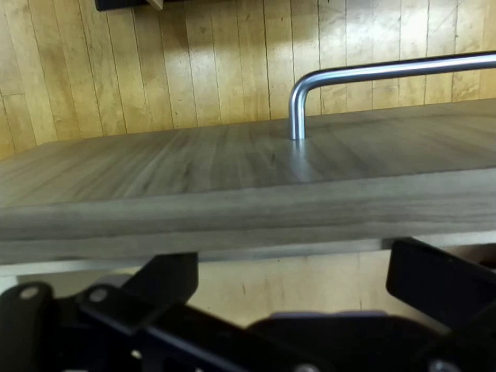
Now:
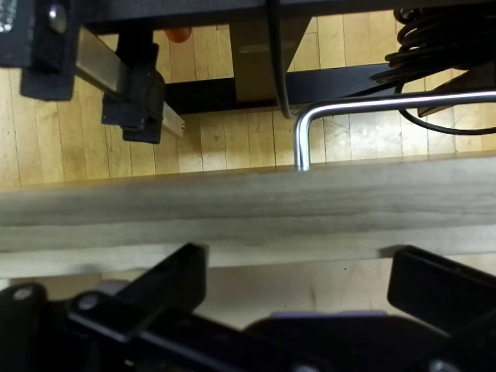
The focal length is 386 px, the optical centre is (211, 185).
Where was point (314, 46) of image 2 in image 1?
out of view
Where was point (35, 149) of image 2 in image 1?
[10, 49]
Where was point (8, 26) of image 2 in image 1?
out of view
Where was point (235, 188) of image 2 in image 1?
moved
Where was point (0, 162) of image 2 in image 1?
out of view
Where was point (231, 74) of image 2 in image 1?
out of view
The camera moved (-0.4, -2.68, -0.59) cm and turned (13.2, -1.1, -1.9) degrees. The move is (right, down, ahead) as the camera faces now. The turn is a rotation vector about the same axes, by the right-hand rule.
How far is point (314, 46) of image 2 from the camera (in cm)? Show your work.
Same point in image 1: out of view, so can't triangulate
Depth: about 90.9 cm
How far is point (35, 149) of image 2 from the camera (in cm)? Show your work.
Same point in image 1: (10, 49)
Lens distortion: small
Without the rotation = (10, 49) rotated by (-13.2, 1.1, 1.9) degrees = (33, 138)
Shift in y = 138 - 149 = -11 px
Pixels from centre = 138 - 185 = -47 px
Depth = (focal length * move down - pixels from centre * move ahead) / shift = (386 * (-2.68) - (-47) * (-0.59)) / (-11) = (-1034.48 - 27.73) / (-11) = -1062.21 / (-11) = 96.6 cm
